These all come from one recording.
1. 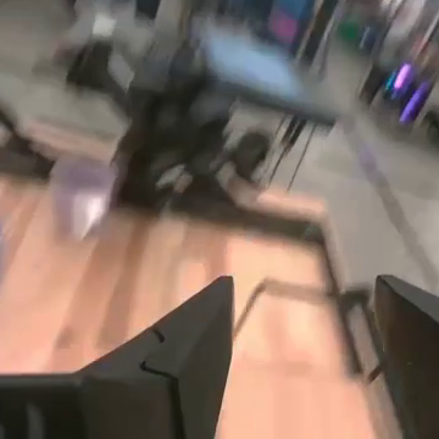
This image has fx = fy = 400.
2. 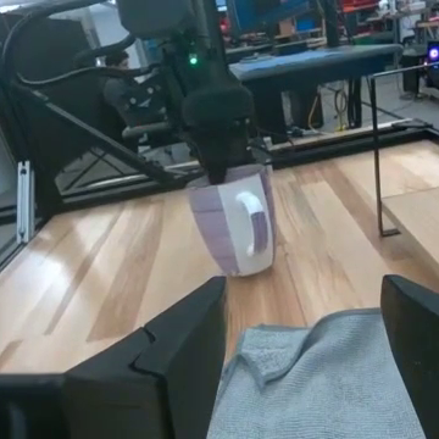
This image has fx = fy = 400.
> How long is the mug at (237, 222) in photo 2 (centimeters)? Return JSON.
{"estimate_cm": 11}
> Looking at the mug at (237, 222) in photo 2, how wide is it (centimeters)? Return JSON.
{"estimate_cm": 8}
